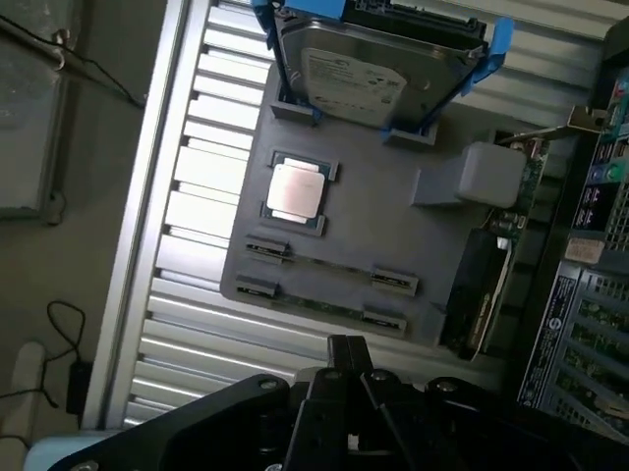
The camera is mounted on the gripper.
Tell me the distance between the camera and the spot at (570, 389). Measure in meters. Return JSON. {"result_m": 0.295}
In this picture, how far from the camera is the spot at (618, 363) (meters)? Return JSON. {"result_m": 0.257}
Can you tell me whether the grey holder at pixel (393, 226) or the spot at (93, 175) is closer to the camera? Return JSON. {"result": "grey holder at pixel (393, 226)"}
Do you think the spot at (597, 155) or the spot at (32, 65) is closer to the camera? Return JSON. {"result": "spot at (597, 155)"}
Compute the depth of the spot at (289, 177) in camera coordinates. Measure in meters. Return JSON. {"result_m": 0.314}
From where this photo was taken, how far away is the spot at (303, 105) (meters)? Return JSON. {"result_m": 0.302}
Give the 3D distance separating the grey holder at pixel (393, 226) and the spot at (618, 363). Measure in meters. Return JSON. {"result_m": 0.181}
